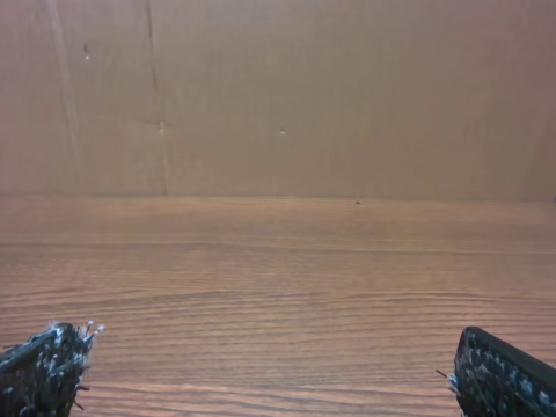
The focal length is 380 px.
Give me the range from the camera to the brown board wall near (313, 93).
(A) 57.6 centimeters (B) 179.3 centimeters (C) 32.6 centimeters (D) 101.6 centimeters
(A) 57.6 centimeters
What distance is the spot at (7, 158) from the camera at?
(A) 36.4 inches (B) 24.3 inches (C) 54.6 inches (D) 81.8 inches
(B) 24.3 inches
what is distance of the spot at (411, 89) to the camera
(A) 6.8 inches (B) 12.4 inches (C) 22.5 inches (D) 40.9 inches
(C) 22.5 inches
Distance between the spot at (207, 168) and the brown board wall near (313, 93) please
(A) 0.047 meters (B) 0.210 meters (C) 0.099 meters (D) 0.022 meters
(B) 0.210 meters
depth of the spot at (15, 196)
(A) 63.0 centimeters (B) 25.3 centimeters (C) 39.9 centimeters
(A) 63.0 centimeters
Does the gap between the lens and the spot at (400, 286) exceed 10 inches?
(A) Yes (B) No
(A) Yes
